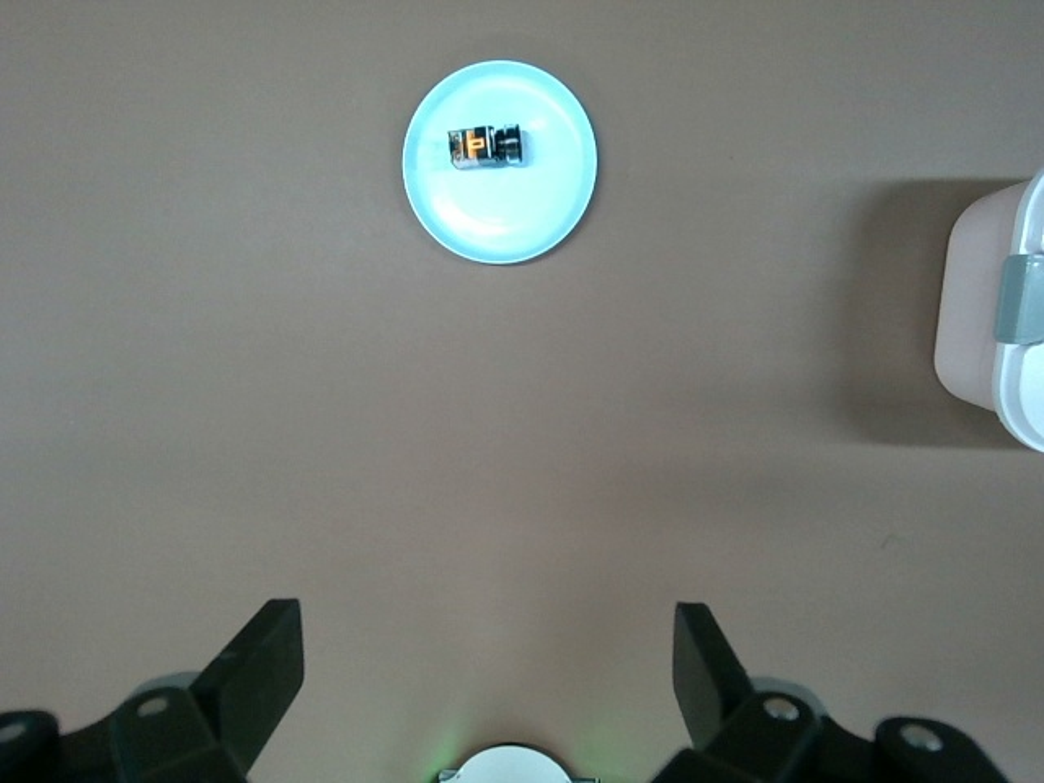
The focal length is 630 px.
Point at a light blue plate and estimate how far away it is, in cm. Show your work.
Pixel: (495, 216)
Opposite edges: (499, 61), (499, 263)
Size in the image = 263 - 61 = 202 px
Actual size: about 18.6 cm
Depth = focal length * actual size / size in the image = 630 * 18.6 / 202 = 58.0 cm
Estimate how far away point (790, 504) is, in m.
0.653
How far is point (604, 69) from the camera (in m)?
0.596
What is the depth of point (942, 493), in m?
0.642
